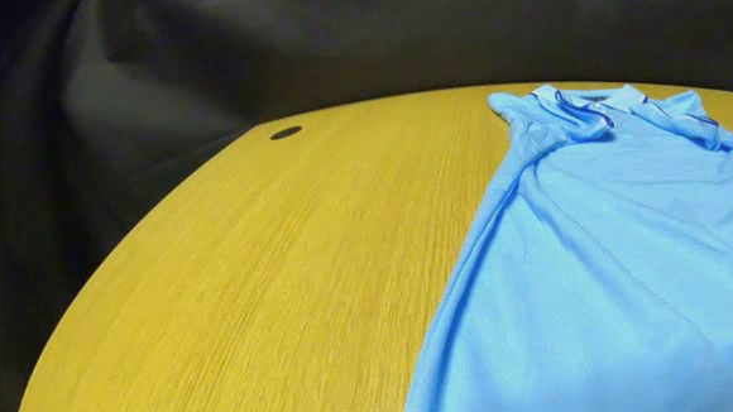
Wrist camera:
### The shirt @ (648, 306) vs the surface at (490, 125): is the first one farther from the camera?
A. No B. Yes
A. No

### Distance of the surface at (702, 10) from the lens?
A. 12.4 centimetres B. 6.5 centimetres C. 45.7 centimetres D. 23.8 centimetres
C. 45.7 centimetres

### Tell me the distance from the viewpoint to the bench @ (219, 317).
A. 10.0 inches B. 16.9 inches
A. 10.0 inches

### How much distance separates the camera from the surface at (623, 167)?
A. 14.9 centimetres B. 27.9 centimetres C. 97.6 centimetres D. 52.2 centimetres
B. 27.9 centimetres

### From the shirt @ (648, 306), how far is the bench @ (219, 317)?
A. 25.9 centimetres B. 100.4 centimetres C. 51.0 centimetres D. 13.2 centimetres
A. 25.9 centimetres

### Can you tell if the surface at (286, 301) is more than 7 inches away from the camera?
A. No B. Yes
B. Yes

